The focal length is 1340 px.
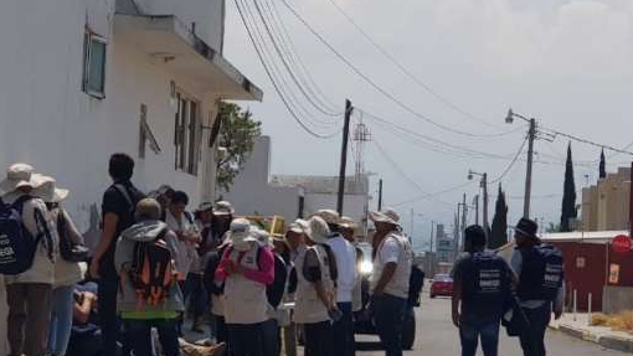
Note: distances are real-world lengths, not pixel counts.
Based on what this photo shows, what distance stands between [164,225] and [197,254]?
5609 millimetres

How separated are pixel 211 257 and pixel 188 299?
430 cm

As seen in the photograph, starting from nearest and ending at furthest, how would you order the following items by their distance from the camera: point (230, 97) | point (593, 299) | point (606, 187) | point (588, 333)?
point (230, 97), point (588, 333), point (593, 299), point (606, 187)

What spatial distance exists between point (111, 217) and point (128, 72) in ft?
23.8

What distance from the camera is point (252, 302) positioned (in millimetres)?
12146

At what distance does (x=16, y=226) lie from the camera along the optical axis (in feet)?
39.2

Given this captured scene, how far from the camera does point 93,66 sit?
16.2 metres

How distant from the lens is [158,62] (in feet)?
65.8

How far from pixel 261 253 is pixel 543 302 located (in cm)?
380

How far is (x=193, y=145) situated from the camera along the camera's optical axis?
23.9m

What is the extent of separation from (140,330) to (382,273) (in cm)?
357

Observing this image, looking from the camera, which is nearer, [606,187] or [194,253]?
[194,253]

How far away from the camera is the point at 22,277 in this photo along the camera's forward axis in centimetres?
1187

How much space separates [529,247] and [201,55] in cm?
689

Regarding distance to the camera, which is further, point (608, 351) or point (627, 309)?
point (627, 309)

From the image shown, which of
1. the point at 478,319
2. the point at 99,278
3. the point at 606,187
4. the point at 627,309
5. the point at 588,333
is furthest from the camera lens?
the point at 606,187

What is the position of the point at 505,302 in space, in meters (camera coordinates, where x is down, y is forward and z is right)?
(1.29, 14.05, 1.96)

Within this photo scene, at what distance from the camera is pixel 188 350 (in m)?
14.2

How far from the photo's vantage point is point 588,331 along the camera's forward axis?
32.7 m

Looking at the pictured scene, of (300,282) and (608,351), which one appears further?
(608,351)

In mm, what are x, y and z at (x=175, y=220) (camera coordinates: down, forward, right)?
(482, 15305, -1609)

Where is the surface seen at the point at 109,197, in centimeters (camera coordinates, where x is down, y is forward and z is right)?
(17, 1151, -178)

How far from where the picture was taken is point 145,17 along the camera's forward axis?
17208 mm
